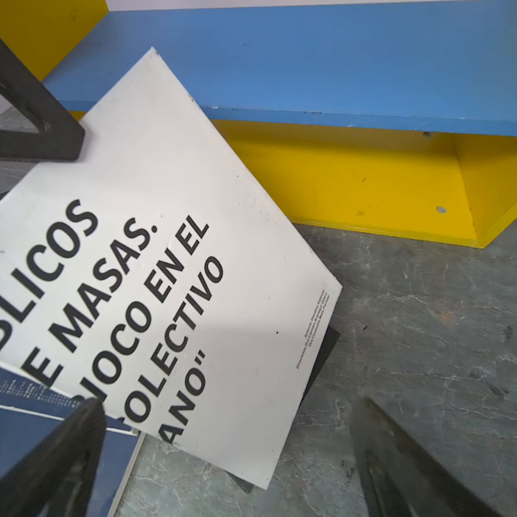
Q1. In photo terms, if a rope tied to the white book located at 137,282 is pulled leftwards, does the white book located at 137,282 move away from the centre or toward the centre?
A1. away from the centre

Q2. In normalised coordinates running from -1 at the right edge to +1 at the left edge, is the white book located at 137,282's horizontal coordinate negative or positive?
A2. positive

